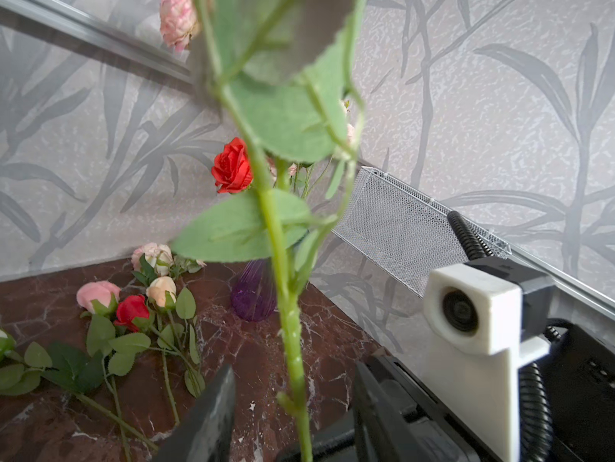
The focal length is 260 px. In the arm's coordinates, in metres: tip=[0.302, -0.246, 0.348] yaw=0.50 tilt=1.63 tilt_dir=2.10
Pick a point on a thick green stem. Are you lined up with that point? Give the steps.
Thick green stem: pixel (84, 398)
Going straight down, the gripper lands at: (290, 380)
Gap right in the image ≈ -0.148 m
Gap up in the image ≈ 0.166 m (measured parallel to the ground, though from here the point appears below the landing spot)
Image right, in the arm's axes = (cos(yaw), sin(yaw)) = (cos(0.50), sin(0.50)) = (0.878, 0.479)
Image up, in the arm's axes = (-sin(yaw), cos(yaw)) = (-0.479, 0.878)
Move = gap right * image right + gap up * image up = -0.148 * (0.878, 0.479) + 0.166 * (-0.479, 0.878) = (-0.209, 0.075) m
Target = tip + move = (0.302, -0.246) + (-0.209, 0.075) = (0.093, -0.171) m
Length of the move = sqrt((-0.209)^2 + 0.075^2) = 0.222 m
Lined up (within 0.02 m)? 0.222 >= 0.02, so no
